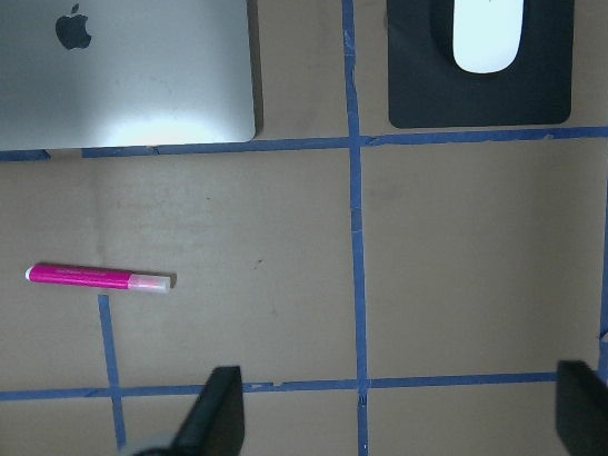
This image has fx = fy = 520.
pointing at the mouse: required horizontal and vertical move right: 0.096 m and up: 0.169 m
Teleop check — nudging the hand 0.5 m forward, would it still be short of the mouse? no
